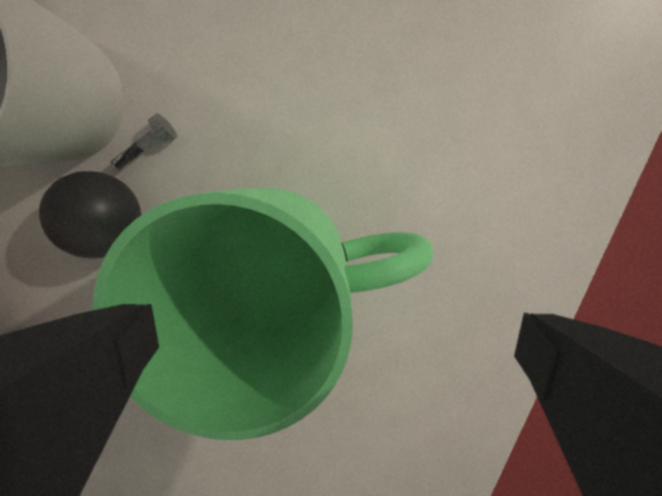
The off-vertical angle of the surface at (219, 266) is 90 degrees.
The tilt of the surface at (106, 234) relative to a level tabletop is 49 degrees.
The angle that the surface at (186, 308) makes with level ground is 88 degrees.
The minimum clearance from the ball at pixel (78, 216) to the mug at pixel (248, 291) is 2.6 centimetres.
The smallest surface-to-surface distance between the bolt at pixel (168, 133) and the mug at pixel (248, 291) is 4.0 centimetres.
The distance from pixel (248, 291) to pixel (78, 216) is 8.6 centimetres.
